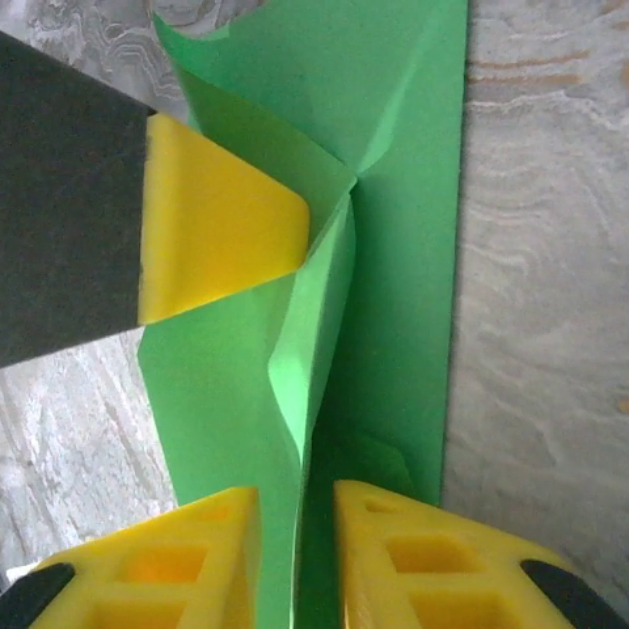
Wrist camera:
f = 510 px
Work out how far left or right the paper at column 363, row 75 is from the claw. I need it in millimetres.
Right 15 mm

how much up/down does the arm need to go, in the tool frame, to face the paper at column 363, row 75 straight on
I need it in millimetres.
Up 72 mm

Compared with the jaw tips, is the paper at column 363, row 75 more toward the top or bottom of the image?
Top

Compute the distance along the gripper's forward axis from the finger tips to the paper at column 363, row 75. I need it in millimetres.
~53 mm

